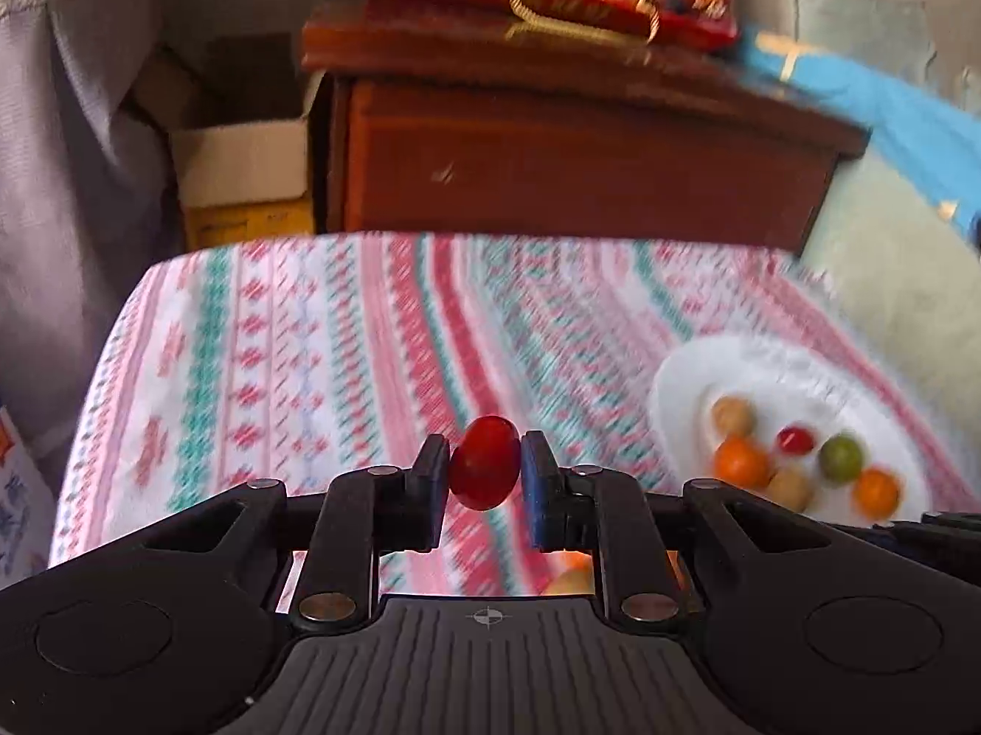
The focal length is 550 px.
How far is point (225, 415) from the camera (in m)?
0.255
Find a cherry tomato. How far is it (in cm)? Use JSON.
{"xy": [484, 462], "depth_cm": 14.1}
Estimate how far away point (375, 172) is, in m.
0.352
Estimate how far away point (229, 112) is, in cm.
63.2
